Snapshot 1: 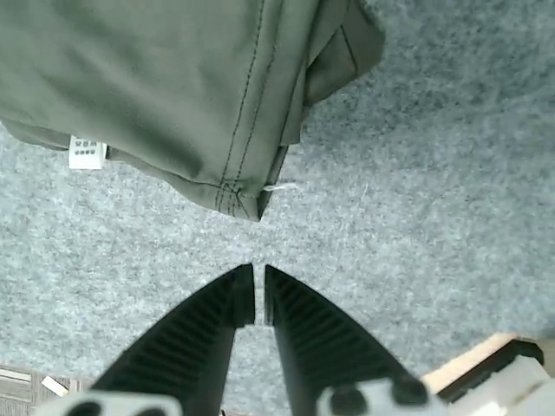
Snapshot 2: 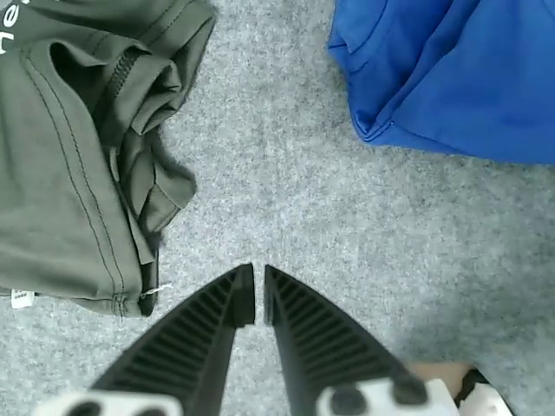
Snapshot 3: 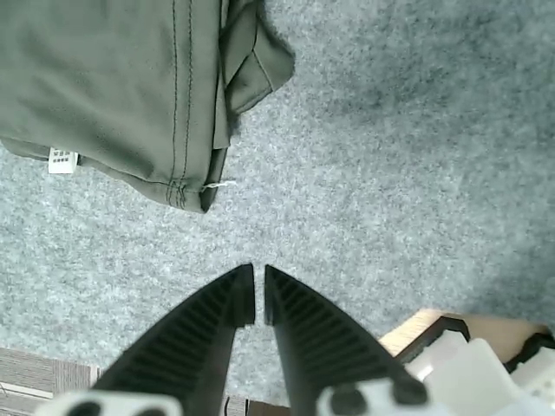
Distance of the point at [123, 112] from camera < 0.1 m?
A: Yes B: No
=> B: No
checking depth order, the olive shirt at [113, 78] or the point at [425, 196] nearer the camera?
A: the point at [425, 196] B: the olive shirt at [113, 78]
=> B: the olive shirt at [113, 78]
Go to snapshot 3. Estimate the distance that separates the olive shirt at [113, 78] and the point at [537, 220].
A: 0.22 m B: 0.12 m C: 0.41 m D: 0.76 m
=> A: 0.22 m
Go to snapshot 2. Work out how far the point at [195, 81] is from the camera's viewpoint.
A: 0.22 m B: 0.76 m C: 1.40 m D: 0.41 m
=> A: 0.22 m
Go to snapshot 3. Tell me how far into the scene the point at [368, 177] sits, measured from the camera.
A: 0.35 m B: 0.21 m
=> B: 0.21 m
